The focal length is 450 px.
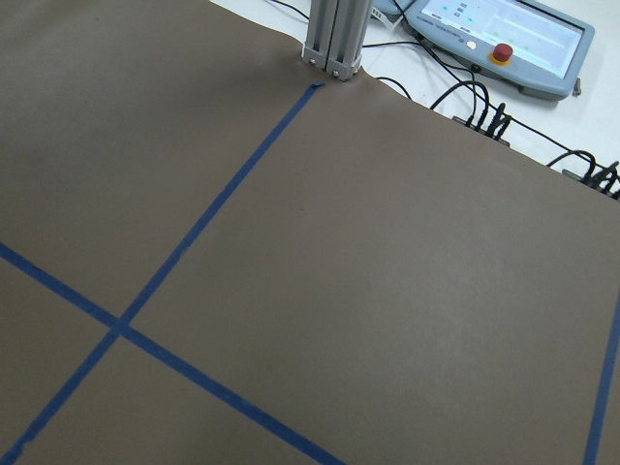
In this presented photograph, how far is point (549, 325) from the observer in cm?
42.6

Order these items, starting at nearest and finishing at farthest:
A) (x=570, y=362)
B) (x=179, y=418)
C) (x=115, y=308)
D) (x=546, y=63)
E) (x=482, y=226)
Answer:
(x=179, y=418), (x=115, y=308), (x=570, y=362), (x=482, y=226), (x=546, y=63)

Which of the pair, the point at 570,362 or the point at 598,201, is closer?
the point at 570,362

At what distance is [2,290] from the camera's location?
37.8 cm

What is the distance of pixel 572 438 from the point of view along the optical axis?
14.84 inches

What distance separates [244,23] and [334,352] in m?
0.434

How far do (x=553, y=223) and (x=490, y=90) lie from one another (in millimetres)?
333

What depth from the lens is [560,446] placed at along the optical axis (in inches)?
14.67

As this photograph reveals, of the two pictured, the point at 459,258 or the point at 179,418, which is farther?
the point at 459,258

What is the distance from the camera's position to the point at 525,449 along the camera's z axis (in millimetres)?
368

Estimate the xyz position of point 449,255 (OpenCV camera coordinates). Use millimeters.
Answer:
(140, 24, 451)

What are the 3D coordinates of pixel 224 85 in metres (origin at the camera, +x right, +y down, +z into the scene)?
(-0.102, -0.170, 0.524)

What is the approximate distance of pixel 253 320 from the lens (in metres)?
0.393

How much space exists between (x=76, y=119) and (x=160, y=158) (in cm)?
10.3

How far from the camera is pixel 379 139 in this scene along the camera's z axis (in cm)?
51.3

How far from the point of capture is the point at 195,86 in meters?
0.518

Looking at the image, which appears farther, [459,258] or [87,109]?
[87,109]

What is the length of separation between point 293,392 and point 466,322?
0.570ft

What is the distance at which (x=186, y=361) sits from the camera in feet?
1.211

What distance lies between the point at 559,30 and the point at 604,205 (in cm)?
44.0

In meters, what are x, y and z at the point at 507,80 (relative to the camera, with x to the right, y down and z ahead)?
(0.326, -0.250, 0.745)

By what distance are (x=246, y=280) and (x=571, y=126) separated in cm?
60.3

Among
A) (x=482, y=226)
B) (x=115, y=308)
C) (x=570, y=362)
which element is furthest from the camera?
(x=482, y=226)
